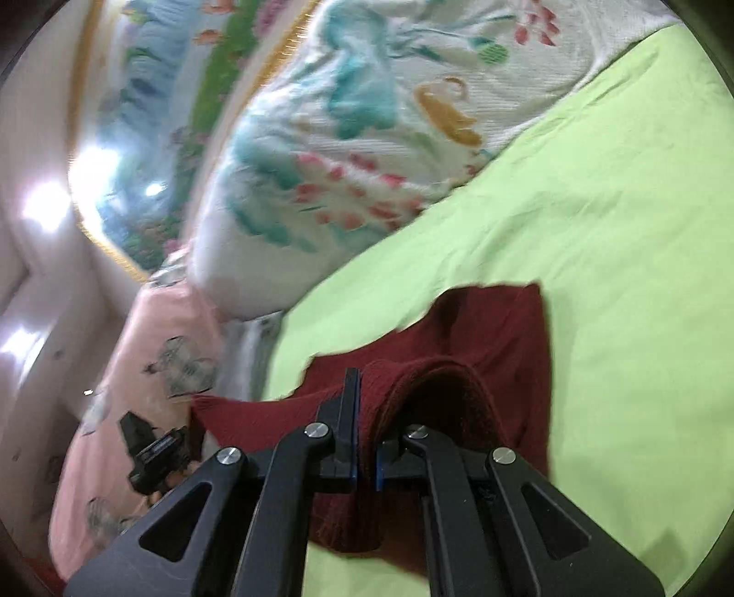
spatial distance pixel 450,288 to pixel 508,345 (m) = 0.145
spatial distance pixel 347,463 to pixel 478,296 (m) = 0.236
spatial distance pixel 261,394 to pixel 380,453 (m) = 0.654
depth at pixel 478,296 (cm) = 26.7
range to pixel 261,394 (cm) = 64.7
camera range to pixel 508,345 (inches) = 7.7
